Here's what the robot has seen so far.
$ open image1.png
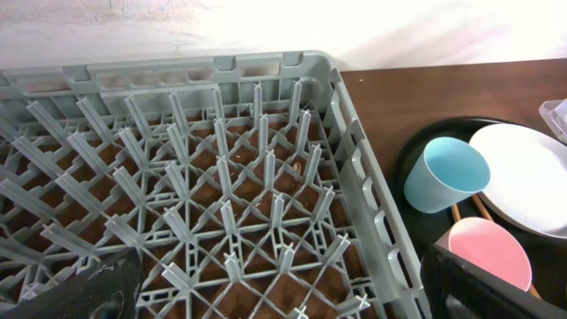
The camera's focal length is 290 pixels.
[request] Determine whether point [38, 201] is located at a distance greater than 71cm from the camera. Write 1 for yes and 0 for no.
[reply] 0
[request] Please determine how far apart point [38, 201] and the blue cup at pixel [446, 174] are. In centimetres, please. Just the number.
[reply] 48.8
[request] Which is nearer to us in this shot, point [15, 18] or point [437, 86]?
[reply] point [15, 18]
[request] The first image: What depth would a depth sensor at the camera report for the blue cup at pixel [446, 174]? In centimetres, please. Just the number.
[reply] 37.0
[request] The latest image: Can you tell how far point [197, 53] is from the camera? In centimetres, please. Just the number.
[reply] 47.2
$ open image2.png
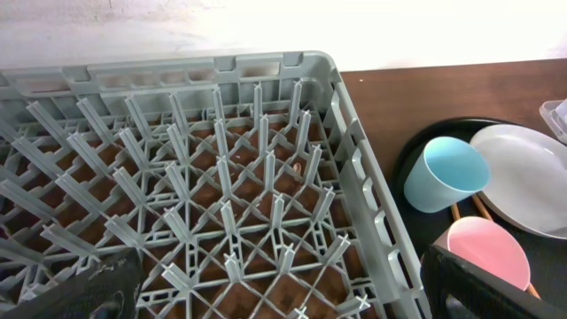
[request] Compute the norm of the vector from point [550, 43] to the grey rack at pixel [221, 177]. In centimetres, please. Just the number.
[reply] 70.8
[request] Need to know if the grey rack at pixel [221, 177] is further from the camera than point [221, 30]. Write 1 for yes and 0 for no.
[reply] 0
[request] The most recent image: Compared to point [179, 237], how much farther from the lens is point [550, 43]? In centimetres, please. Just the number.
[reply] 26.2
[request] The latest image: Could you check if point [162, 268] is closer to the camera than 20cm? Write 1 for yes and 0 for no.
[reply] 0
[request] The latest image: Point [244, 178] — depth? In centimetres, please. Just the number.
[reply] 38.9
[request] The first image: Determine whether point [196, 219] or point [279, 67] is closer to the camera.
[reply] point [196, 219]
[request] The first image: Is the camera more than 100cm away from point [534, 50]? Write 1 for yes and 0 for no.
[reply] 0
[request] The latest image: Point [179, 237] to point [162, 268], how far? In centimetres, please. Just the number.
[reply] 3.9
